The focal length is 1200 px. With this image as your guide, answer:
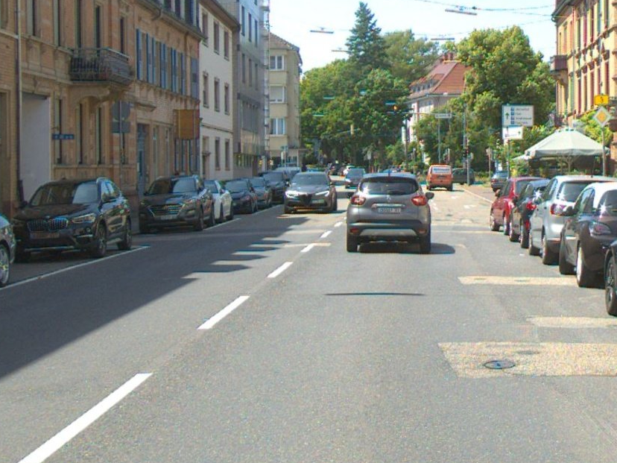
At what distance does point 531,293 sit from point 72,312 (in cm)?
600

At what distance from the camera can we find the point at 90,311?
14.6 metres

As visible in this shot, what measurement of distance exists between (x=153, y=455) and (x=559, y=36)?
244 ft

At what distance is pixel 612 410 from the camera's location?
26.0ft

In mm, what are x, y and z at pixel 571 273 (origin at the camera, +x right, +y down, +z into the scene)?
(4327, 679, 19523)

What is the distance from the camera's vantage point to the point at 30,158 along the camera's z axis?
35206mm

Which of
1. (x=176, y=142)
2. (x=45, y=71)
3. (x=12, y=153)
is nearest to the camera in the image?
(x=12, y=153)

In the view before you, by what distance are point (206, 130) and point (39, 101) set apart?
89.5 ft

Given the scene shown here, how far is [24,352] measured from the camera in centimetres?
1126

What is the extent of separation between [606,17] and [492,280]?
139 ft

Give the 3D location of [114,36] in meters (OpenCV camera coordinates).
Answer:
(-6.73, -6.50, 42.74)

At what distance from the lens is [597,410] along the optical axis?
785 centimetres

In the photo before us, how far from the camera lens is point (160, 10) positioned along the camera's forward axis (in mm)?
49082

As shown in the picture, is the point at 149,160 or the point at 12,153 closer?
the point at 12,153

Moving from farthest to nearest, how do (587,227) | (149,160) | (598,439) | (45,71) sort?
1. (149,160)
2. (45,71)
3. (587,227)
4. (598,439)

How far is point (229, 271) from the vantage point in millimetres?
20286

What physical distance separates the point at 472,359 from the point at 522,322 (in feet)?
9.38

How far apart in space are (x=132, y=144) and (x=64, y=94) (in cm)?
919

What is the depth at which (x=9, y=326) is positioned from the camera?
529 inches

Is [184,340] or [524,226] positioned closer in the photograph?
[184,340]

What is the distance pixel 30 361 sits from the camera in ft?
35.0

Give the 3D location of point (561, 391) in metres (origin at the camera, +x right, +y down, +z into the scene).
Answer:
(1.82, 1.10, 8.58)

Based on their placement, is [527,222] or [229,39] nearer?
[527,222]
